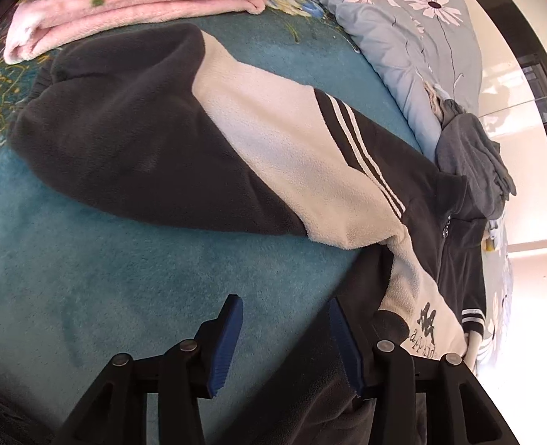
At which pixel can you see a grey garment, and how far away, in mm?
(473, 158), 324 mm

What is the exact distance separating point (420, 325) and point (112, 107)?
37.9 centimetres

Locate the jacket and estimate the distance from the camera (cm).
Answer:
(164, 139), 11.7 cm

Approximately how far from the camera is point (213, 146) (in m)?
0.14

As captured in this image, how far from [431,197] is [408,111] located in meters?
0.16

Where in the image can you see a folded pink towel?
(125, 4)

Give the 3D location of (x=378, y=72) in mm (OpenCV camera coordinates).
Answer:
(183, -273, 332)

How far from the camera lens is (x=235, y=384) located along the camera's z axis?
138mm

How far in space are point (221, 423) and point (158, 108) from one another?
0.21 m

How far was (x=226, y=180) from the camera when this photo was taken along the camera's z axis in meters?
0.15

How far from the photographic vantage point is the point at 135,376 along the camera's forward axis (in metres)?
0.06

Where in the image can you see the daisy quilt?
(414, 43)

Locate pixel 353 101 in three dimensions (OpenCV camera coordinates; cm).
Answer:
(10.5, -16.4, 27.7)

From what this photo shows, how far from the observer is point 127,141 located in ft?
0.33

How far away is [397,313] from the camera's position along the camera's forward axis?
0.19 metres

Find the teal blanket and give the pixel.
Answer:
(86, 274)

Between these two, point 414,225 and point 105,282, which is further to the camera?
point 414,225

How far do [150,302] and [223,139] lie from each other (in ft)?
0.38

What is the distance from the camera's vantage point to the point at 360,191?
190 mm

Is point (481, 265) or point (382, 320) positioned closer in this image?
point (382, 320)

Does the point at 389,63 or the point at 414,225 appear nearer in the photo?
the point at 414,225

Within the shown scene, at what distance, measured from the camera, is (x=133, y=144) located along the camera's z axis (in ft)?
0.34
